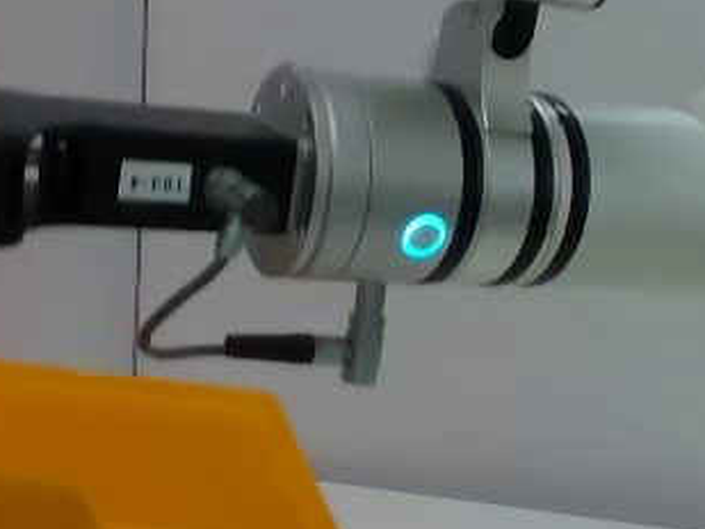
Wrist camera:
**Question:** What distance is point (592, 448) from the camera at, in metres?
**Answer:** It's 0.850 m away.

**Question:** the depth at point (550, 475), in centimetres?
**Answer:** Roughly 85.8 cm.

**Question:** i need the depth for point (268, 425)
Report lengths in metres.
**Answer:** I'd say 0.549 m.

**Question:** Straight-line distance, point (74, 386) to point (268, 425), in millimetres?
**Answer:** About 86 mm apart.

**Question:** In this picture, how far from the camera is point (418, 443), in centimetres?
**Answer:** It's roughly 87.5 cm from the lens.

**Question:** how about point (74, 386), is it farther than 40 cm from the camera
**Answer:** yes

